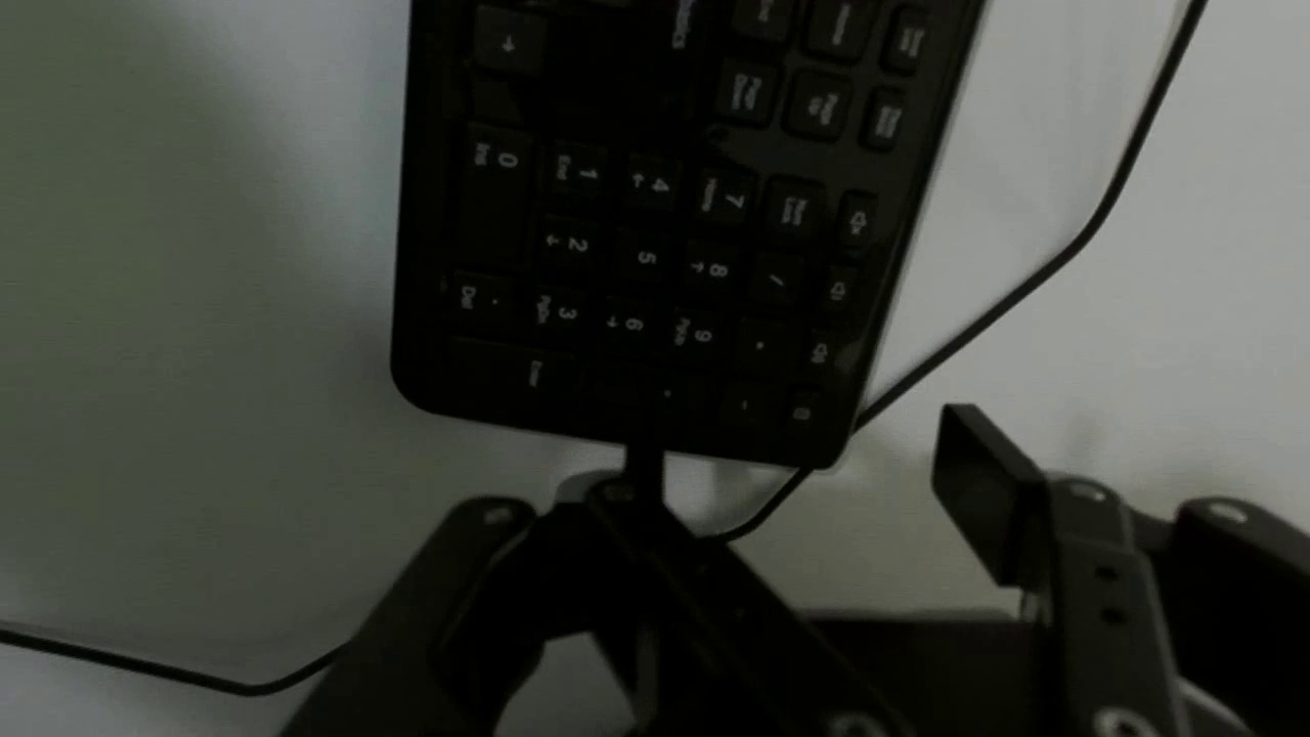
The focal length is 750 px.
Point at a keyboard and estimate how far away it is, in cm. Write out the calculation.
Location: (670, 149)
Edge pixels: (401, 204), (911, 234)
Span in the image = √((911 − 401)² + (234 − 204)²) = 511 px
Real span ≈ 13.6 cm
Distance from the camera = focal length × real span ÷ span in the image = 750 × 13.6 ÷ 511 = 20.0 cm
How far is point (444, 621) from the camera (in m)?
0.09
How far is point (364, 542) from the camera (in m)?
0.24
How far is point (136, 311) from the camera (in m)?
0.20
